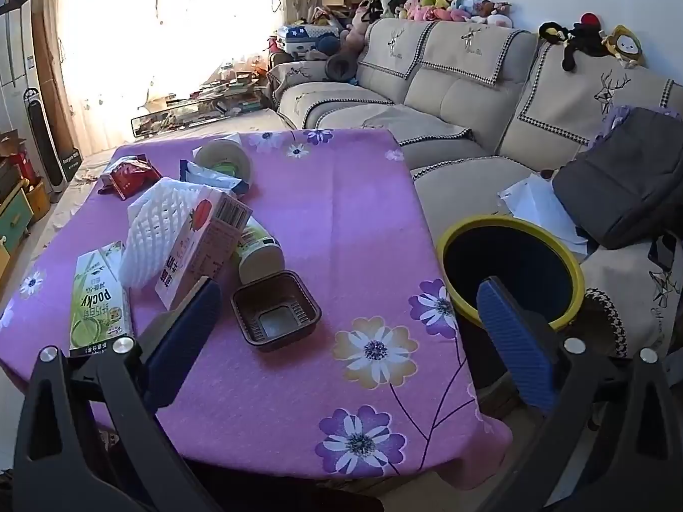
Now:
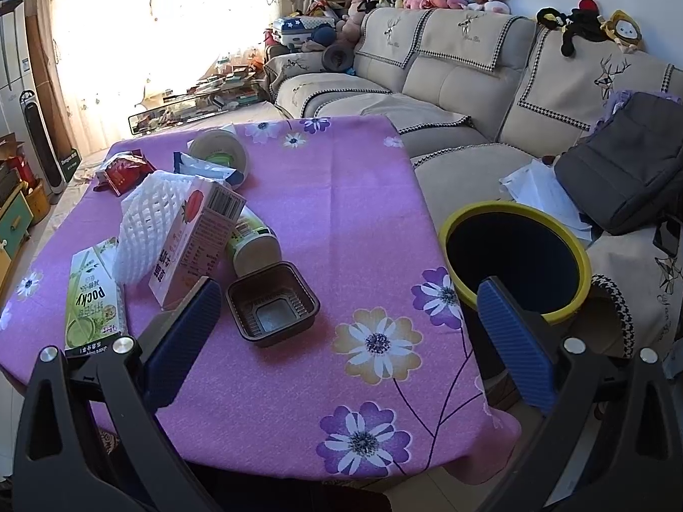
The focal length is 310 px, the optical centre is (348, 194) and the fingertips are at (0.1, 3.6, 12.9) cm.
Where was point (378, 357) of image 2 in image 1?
[376, 363]
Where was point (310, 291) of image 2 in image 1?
[312, 299]
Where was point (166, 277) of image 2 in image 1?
[173, 283]
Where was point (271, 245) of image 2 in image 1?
[276, 255]
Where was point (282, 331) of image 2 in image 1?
[284, 337]
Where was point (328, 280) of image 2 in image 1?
[328, 289]
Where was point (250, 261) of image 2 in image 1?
[255, 269]
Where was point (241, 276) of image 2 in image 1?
[245, 284]
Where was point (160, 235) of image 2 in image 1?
[168, 241]
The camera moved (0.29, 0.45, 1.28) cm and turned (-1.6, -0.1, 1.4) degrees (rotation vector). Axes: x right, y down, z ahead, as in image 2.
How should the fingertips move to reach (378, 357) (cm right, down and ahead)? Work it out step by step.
Same point in image 1: (376, 363)
Lens distortion: too large to triangulate
Depth ≈ 22.4 cm
Right of the camera ≈ 2.4 cm
Down from the camera ≈ 13.1 cm
From the fingertips = (right, down, depth) - fingertips = (2.4, 13.1, 22.4) - (0.1, 3.6, 12.9) = (2.3, 9.5, 9.5) cm
Would the fingertips close on that exact spot? no
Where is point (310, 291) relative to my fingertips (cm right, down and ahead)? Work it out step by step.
Same point in image 1: (312, 299)
Lens distortion: small
Corrected for the turn = (312, 299) rotated by (1.6, 0.1, -1.4) degrees = (315, 290)
Parallax in x = 315 - 310 = 5 px, too small to triangulate
Depth ≈ 25.0 cm
Right of the camera ≈ -3.2 cm
Down from the camera ≈ 8.2 cm
From the fingertips = (right, down, depth) - fingertips = (-3.2, 8.2, 25.0) - (0.1, 3.6, 12.9) = (-3.3, 4.6, 12.1) cm
Would the fingertips close on that exact spot? no
